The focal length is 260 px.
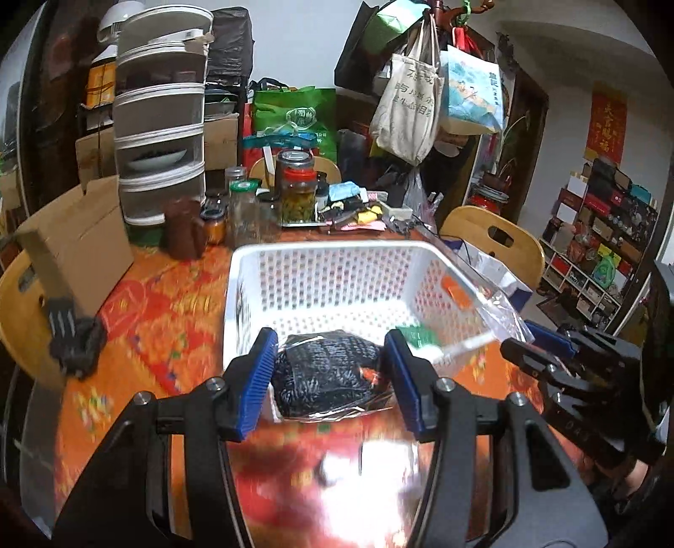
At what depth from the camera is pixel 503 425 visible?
5.5cm

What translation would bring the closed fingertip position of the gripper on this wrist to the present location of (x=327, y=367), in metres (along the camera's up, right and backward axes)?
(-0.009, -0.001, 0.025)

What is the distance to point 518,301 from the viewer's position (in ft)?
1.95

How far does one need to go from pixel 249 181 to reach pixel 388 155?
769 mm

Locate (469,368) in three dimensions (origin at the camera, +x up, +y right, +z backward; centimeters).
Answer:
(-16.3, 22.2, -34.8)

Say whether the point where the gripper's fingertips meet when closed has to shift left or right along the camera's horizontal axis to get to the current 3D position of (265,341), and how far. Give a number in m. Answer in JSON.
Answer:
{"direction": "left", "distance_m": 0.027}

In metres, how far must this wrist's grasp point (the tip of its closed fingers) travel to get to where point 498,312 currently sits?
0.16

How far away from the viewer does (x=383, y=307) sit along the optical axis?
17.31 inches

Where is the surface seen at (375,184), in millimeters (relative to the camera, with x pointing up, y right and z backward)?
(355, 199, -1080)

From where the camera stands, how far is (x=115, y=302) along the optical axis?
14.23 inches

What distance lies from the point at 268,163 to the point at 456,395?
1.08 m

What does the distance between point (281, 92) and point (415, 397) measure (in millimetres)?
1191

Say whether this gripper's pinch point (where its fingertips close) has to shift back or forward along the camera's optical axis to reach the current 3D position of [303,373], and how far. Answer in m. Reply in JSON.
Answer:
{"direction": "back", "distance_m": 0.027}

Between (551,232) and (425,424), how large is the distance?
305.4cm

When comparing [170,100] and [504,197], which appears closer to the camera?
[170,100]

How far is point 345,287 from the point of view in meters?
0.41

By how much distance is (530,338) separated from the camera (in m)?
0.16

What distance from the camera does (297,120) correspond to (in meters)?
0.97

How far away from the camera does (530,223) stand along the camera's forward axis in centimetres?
245.1

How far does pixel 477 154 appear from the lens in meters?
1.86

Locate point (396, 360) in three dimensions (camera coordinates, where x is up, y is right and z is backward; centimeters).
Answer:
(-3.7, 2.6, -9.4)

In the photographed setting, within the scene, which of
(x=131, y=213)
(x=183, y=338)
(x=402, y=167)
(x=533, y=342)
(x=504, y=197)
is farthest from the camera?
(x=504, y=197)

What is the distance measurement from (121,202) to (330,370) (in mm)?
648

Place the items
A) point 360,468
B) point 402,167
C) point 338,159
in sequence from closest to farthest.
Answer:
point 360,468 < point 402,167 < point 338,159

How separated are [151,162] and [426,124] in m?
0.84

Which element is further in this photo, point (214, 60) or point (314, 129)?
point (314, 129)
